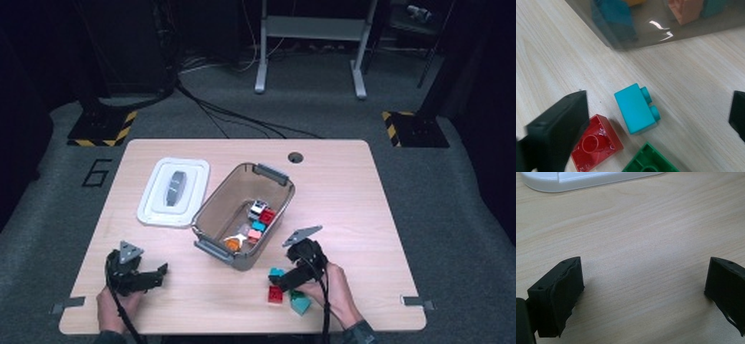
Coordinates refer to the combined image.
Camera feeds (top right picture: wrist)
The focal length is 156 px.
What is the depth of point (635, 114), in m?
0.11
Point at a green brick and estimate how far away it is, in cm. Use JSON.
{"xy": [650, 161], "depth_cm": 11.1}
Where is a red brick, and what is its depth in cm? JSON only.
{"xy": [595, 140], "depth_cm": 11.9}
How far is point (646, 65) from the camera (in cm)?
15.2
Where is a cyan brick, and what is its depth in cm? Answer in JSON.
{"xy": [635, 107], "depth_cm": 10.8}
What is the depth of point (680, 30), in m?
0.14
